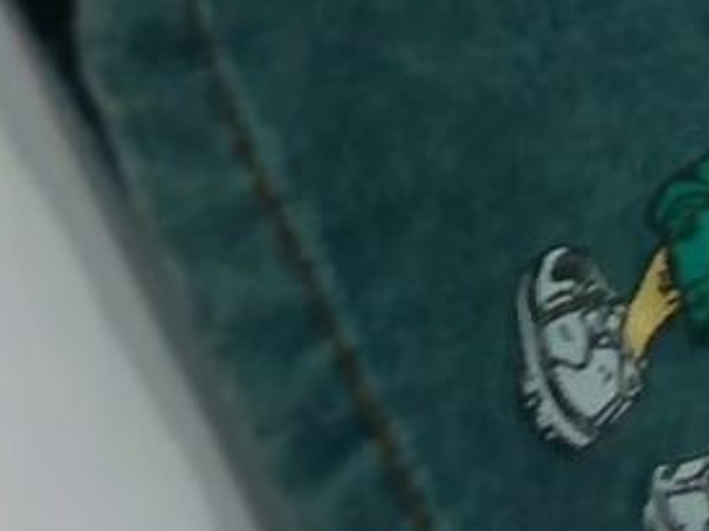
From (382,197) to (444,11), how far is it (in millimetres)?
28

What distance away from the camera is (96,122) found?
185mm

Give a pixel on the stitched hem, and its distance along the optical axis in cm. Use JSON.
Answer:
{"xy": [274, 289], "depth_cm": 18.7}

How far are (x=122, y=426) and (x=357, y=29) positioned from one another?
59 millimetres

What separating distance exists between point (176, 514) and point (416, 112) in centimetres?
5.9

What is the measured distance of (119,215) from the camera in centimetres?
18.4

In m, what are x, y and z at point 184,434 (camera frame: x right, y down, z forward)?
(-0.019, 0.019, 0.181)

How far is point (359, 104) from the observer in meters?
0.20

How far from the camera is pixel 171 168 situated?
0.605 ft

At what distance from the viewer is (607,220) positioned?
0.21 meters

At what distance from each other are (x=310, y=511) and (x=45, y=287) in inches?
1.56

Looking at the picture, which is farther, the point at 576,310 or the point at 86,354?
the point at 576,310

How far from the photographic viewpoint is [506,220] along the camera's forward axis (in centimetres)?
20.3

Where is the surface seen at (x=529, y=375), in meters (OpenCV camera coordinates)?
(0.022, 0.014, 0.200)

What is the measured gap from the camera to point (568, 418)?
20.1cm

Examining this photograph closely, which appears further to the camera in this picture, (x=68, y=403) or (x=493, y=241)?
(x=493, y=241)

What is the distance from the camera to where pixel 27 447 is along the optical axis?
173 mm
